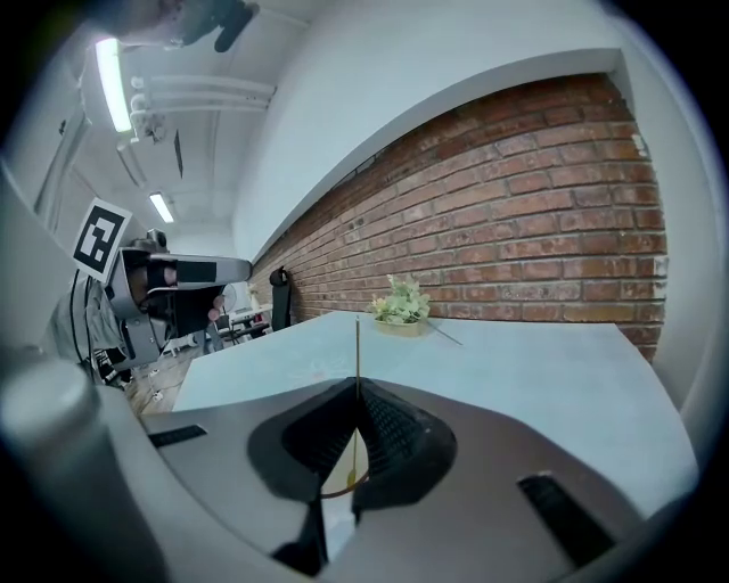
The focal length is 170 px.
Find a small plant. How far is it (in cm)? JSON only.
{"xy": [406, 306], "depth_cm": 50.2}
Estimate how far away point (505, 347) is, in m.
0.310
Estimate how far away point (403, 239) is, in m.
0.624
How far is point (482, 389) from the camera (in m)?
0.225
